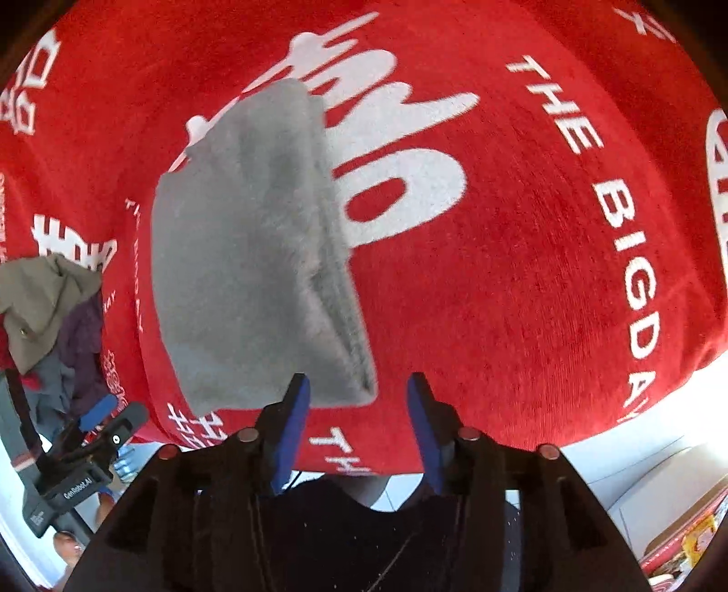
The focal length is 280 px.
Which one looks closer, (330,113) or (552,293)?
(552,293)

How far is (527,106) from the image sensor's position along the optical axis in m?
0.125

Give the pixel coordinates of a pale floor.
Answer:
(637,451)

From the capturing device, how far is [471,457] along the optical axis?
0.065 metres

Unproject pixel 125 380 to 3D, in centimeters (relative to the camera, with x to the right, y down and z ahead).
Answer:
(-54.3, 17.3, 45.8)

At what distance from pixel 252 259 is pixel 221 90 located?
0.284 m

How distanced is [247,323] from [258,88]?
27.5 cm

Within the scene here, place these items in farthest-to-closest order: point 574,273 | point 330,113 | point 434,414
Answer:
1. point 330,113
2. point 574,273
3. point 434,414

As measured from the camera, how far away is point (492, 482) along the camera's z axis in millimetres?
53

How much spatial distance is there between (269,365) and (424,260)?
0.397 ft

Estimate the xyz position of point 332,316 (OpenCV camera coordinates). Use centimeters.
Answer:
(-1.5, 0.6, 15.9)

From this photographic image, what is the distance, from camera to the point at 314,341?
0.503ft

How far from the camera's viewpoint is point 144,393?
0.409 m

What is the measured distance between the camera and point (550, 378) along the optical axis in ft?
0.455

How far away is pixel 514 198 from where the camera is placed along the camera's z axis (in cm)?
13.7

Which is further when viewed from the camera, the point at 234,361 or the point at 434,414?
the point at 234,361

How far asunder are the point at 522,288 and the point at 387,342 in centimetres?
9.3

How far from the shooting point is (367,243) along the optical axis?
0.590 feet
